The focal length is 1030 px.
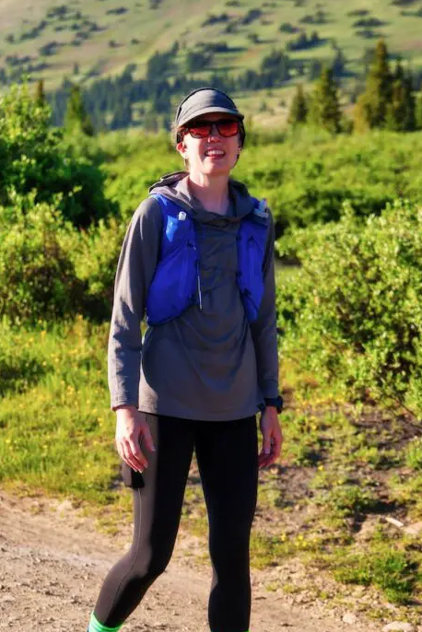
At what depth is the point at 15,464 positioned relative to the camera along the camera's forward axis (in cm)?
903

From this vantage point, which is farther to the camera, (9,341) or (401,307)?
(9,341)

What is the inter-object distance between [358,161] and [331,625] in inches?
1206

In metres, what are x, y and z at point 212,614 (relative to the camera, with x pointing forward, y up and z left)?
(4.33, -1.24, -0.01)

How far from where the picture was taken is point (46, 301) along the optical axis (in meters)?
13.3

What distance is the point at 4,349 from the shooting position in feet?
36.5

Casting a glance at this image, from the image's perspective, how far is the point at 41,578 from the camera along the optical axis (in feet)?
22.1

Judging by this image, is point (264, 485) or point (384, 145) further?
point (384, 145)

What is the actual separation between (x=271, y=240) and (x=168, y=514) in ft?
4.07

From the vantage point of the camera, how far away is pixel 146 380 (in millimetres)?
4210

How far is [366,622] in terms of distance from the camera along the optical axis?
663cm

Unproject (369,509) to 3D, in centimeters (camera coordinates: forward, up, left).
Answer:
(824, -154, -127)

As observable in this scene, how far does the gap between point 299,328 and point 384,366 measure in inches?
41.2

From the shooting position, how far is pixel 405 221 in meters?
8.79

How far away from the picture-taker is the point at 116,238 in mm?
12897

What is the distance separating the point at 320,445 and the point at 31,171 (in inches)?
301

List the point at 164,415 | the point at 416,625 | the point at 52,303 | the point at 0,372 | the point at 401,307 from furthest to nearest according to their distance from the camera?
1. the point at 52,303
2. the point at 0,372
3. the point at 401,307
4. the point at 416,625
5. the point at 164,415

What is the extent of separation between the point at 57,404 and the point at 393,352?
12.2 feet

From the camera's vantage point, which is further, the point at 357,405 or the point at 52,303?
the point at 52,303

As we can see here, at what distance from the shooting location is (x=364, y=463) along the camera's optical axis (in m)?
9.01

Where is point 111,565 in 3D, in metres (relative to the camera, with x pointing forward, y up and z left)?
(7.18, -1.73, 0.69)

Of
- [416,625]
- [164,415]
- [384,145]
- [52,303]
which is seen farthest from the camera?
[384,145]

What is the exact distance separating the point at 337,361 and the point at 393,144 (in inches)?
1420
